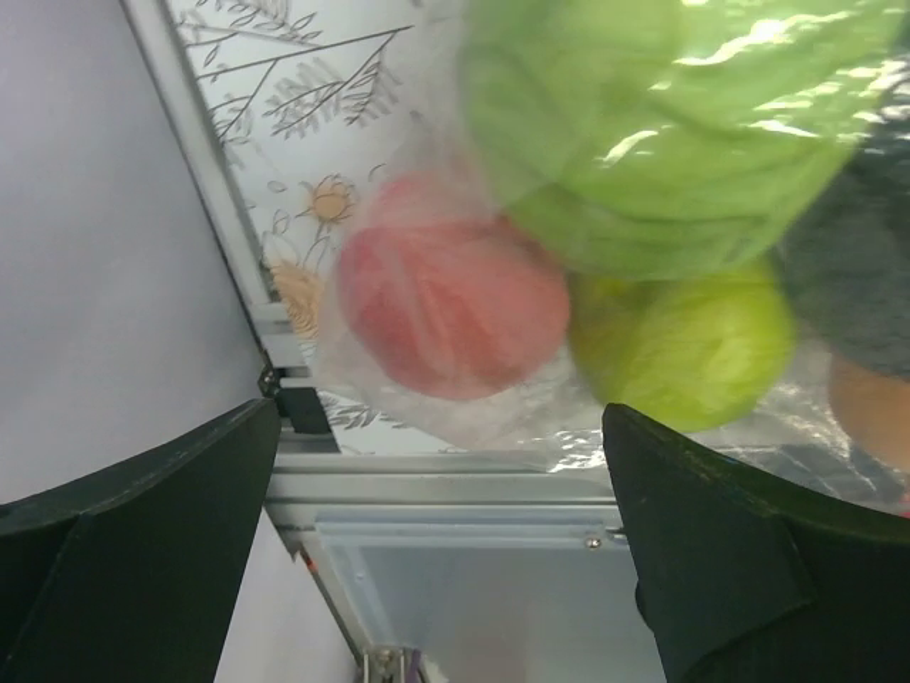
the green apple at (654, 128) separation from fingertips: 8.5 cm
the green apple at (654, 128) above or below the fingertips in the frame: above
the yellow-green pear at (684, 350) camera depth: 15.2 cm
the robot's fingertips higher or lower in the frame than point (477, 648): higher
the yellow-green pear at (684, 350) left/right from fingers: right 6.7 cm
